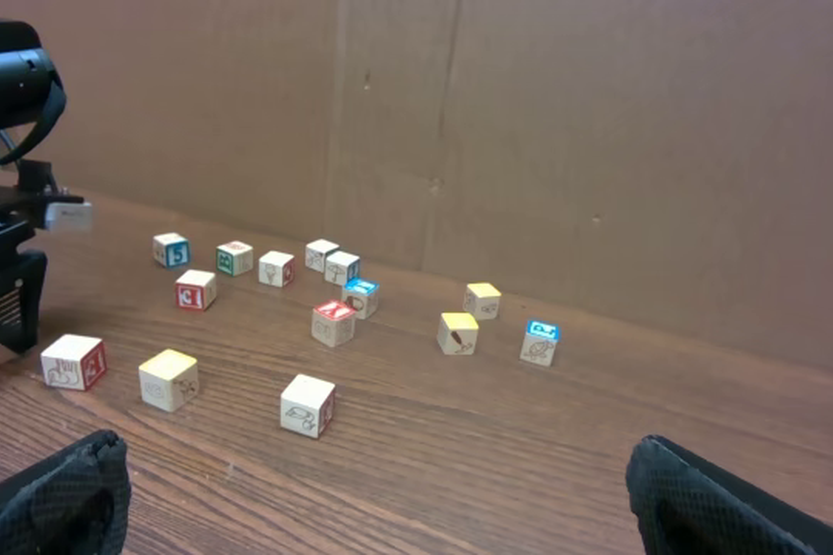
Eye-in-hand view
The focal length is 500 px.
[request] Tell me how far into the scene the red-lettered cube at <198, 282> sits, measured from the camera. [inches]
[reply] 19.4 inches
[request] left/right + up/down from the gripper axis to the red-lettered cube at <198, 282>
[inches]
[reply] left: 7.6 inches / down: 5.5 inches
